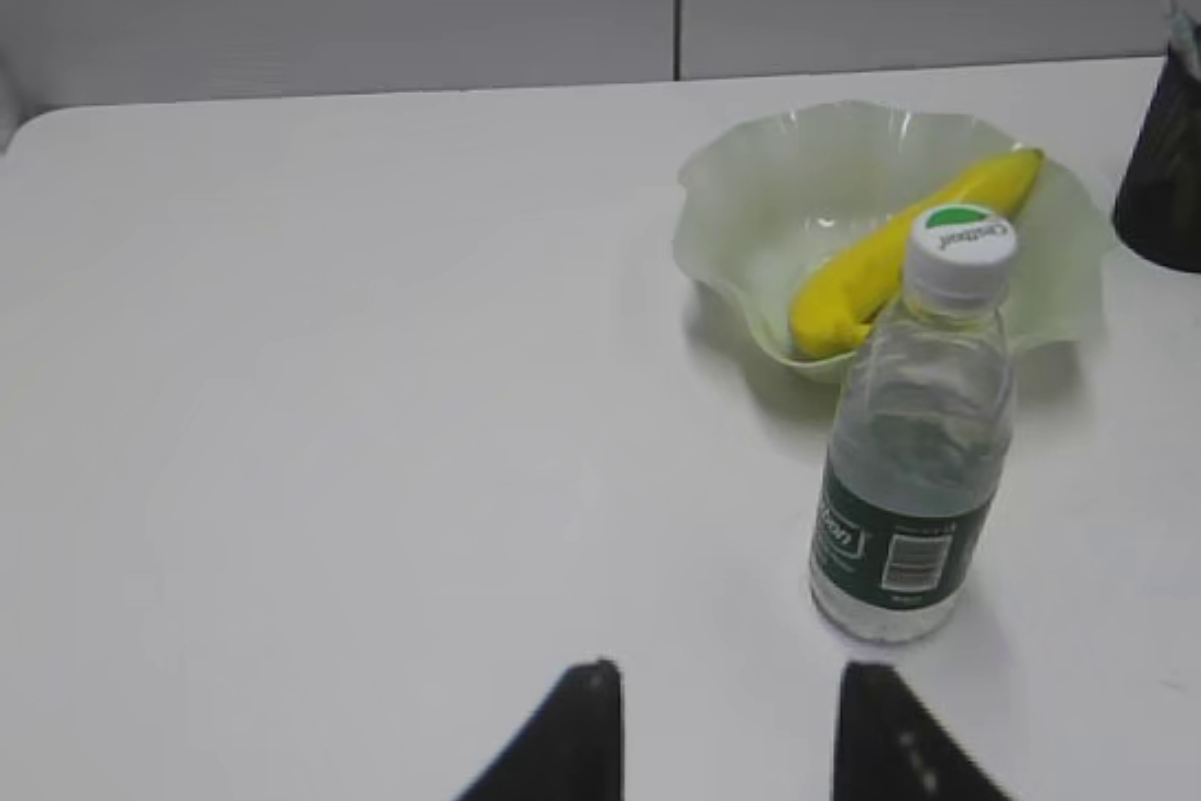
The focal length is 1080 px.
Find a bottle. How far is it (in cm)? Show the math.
Location: (920, 434)
Endpoints: (840, 400), (1006, 445)
Apparent span = √((1006 - 840)² + (445 - 400)²) = 172 px
True span ≈ 5.4 cm
Depth = focal length × true span / apparent span = 1080 × 5.4 / 172 = 33.9 cm
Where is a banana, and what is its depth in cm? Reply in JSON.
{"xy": [839, 302], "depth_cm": 48.1}
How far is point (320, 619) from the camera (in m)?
0.407
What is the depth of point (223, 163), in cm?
61.1
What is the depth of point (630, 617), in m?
0.413
